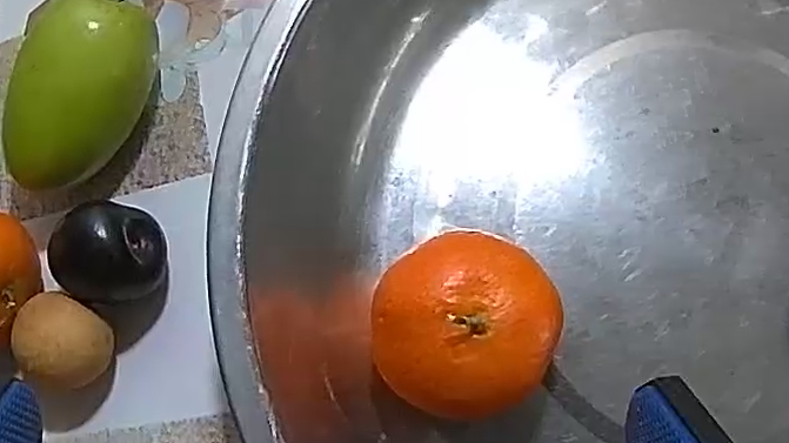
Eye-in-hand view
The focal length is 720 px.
Someone named the side of the orange at (465, 313) that the small dark fruit at (106, 249) is on and got it wrong. Which side did they name, right or left?
Answer:
right
Explaining to a person looking back at the camera: is the small dark fruit at (106, 249) on their right or left relative to the orange at (465, 313)?
Answer:
right
If you swept your gaze across the photo from one side edge to the other, which edge, left or right, should you start from to reach the green mango at (80, 85) as late as possible?
Answer:
right
